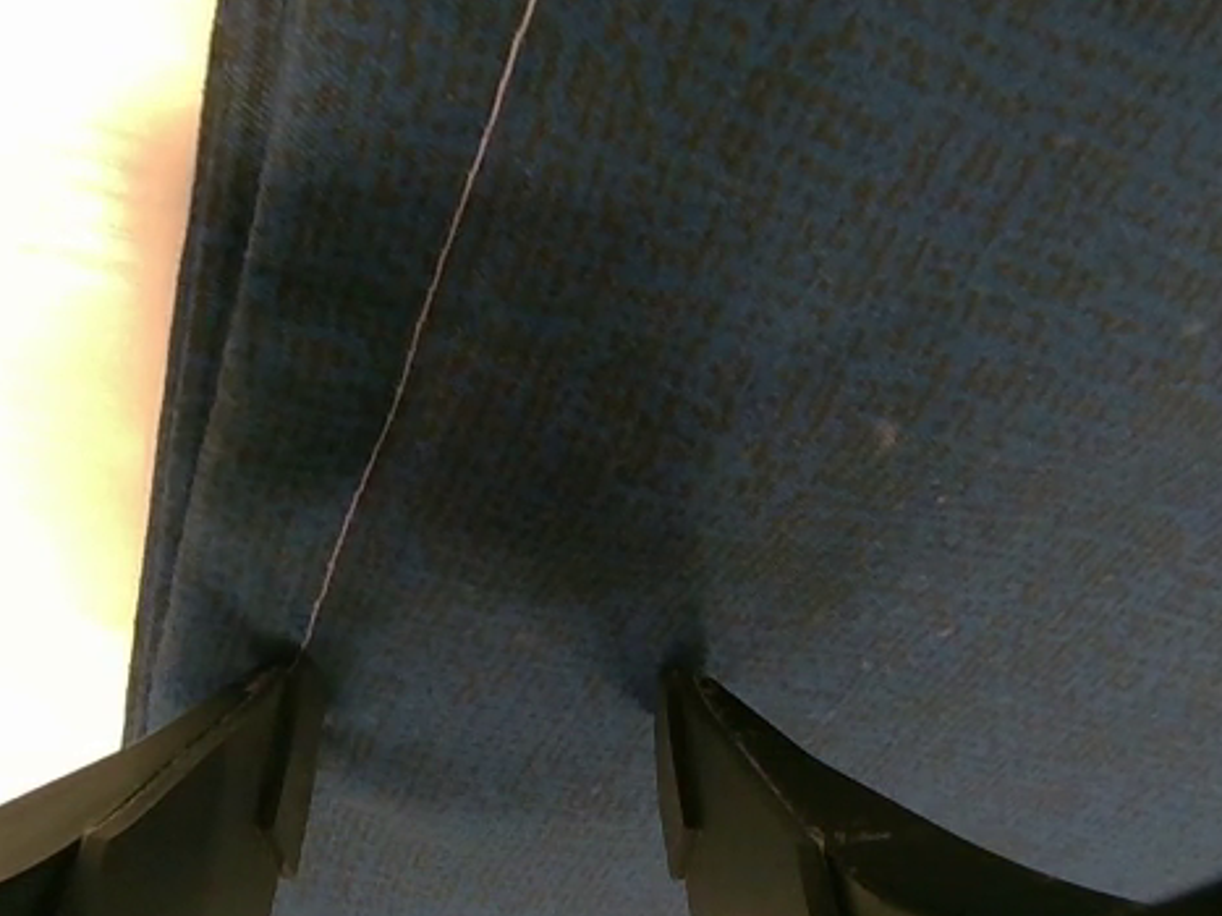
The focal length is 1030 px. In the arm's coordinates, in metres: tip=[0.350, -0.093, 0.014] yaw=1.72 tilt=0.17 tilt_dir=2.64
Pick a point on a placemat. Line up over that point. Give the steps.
Placemat: at (783, 333)
Spot straight below the gripper: (478, 686)
Gap right in the picture ≈ 0.035 m
Gap up in the picture ≈ 0.056 m
Picture right, in the arm's axes = (cos(yaw), sin(yaw)) = (cos(1.72), sin(1.72)) = (-0.149, 0.989)
Picture up, in the arm's axes = (-sin(yaw), cos(yaw)) = (-0.989, -0.149)
Move = gap right × picture right + gap up × picture up = 0.035 × (-0.149, 0.989) + 0.056 × (-0.989, -0.149) = (-0.061, 0.026) m
Target = tip + move = (0.350, -0.093) + (-0.061, 0.026) = (0.289, -0.067) m
Length of the move = √((-0.061)² + 0.026²) = 0.066 m
Lined up before the move (within 0.02 m)? 0.066 ≥ 0.02, so no
